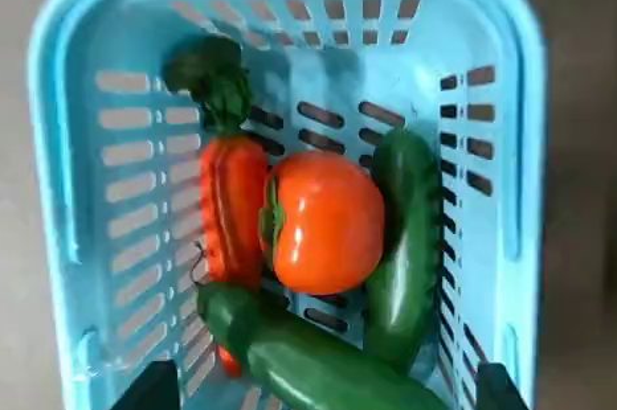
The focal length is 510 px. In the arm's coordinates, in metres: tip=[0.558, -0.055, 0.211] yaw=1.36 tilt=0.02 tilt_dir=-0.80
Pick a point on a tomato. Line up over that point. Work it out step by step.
Tomato: pixel (323, 224)
Going straight down, the gripper lands at: (346, 259)
Error right in the image ≈ -0.011 m
Error up in the image ≈ 0.020 m
Image right, in the arm's axes = (cos(yaw), sin(yaw)) = (cos(1.36), sin(1.36)) = (0.209, 0.978)
Image up, in the arm's axes = (-sin(yaw), cos(yaw)) = (-0.978, 0.209)
Move = error right × image right + error up × image up = -0.011 × (0.209, 0.978) + 0.020 × (-0.978, 0.209) = (-0.022, -0.007) m
Target = tip + move = (0.558, -0.055) + (-0.022, -0.007) = (0.536, -0.062) m
Distance to move = √((-0.022)² + (-0.007)²) = 0.023 m
Lined up already (within 0.02 m)? 0.023 ≥ 0.02, so no
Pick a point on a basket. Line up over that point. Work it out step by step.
Basket: pixel (517, 135)
Going straight down, the gripper lands at: (346, 259)
Error right in the image ≈ 0.069 m
Error up in the image ≈ 0.068 m
Image right, in the arm's axes = (cos(yaw), sin(yaw)) = (cos(1.36), sin(1.36)) = (0.209, 0.978)
Image up, in the arm's axes = (-sin(yaw), cos(yaw)) = (-0.978, 0.209)
Move = error right × image right + error up × image up = 0.069 × (0.209, 0.978) + 0.068 × (-0.978, 0.209) = (-0.052, 0.082) m
Target = tip + move = (0.558, -0.055) + (-0.052, 0.082) = (0.506, 0.027) m
Distance to move = √((-0.052)² + 0.082²) = 0.097 m
Lined up already (within 0.02 m)? 0.097 ≥ 0.02, so no
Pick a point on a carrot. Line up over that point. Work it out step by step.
Carrot: pixel (232, 213)
Going straight down, the gripper lands at: (346, 259)
Error right in the image ≈ -0.071 m
Error up in the image ≈ 0.018 m
Image right, in the arm's axes = (cos(yaw), sin(yaw)) = (cos(1.36), sin(1.36)) = (0.209, 0.978)
Image up, in the arm's axes = (-sin(yaw), cos(yaw)) = (-0.978, 0.209)
Move = error right × image right + error up × image up = -0.071 × (0.209, 0.978) + 0.018 × (-0.978, 0.209) = (-0.032, -0.066) m
Target = tip + move = (0.558, -0.055) + (-0.032, -0.066) = (0.526, -0.121) m
Distance to move = √((-0.032)² + (-0.066)²) = 0.073 m
Lined up already (within 0.02 m)? 0.073 ≥ 0.02, so no
